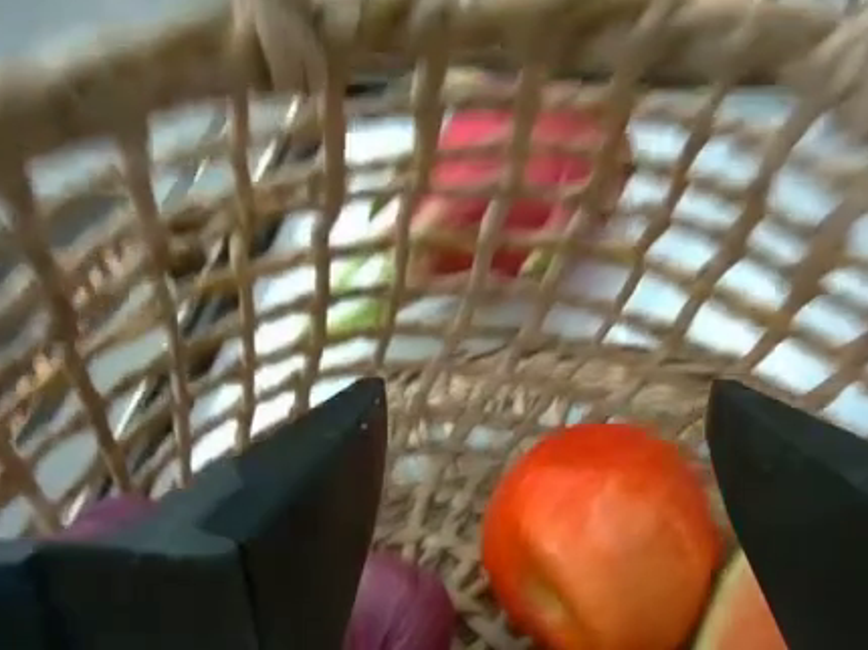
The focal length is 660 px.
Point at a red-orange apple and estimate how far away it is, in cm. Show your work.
Position in the image: (604, 531)
Edge pixels: (481, 536), (719, 536)
Apparent span = 719 - 481 = 238 px
Physical span ≈ 7.4 cm
Depth = focal length · physical span / apparent span = 660 · 7.4 / 238 = 20.5 cm
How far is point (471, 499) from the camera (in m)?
0.27
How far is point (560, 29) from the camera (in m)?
0.13
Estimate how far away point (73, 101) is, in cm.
11.3
